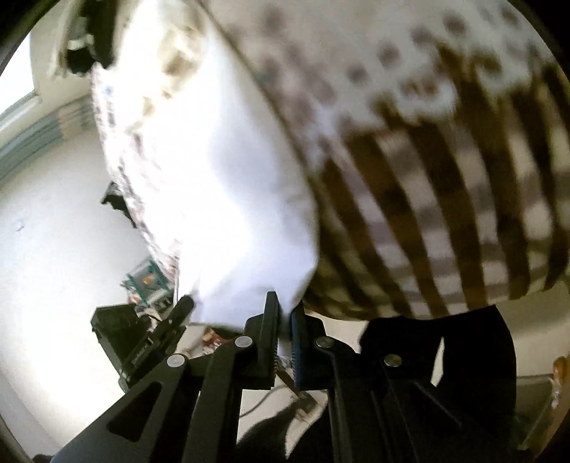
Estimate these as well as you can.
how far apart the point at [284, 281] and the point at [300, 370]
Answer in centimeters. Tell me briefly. Roughly 5.2 centimetres.
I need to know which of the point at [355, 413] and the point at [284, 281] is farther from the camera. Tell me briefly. the point at [284, 281]
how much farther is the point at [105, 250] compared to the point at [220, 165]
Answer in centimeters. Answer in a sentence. It's 144.7 centimetres deeper.
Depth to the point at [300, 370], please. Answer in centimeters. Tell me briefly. Roughly 6.5 centimetres from the viewpoint.
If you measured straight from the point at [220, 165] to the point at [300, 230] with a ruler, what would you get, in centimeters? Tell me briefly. Around 6.2 centimetres.
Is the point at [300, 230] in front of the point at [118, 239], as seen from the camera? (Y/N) Y
